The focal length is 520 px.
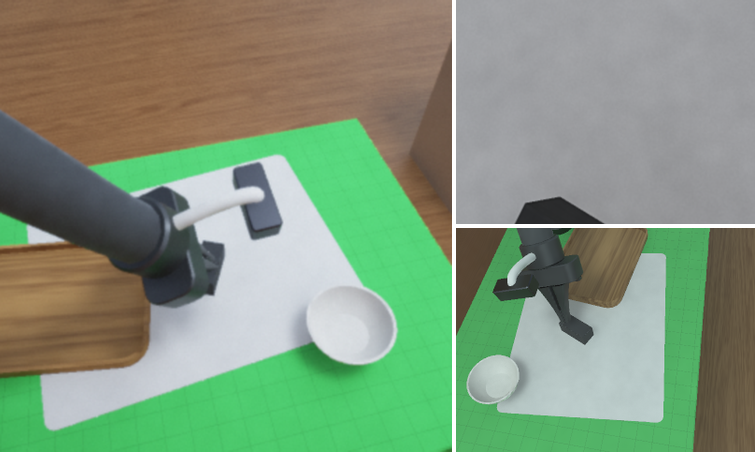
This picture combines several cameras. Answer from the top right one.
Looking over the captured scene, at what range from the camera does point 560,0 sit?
19.5 cm

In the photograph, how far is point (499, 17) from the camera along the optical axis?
20.2 centimetres

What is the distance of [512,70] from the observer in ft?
0.652

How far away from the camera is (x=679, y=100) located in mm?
178

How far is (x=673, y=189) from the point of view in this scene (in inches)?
6.94

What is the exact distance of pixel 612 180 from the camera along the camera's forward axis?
0.183m

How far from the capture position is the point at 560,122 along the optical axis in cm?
19.1
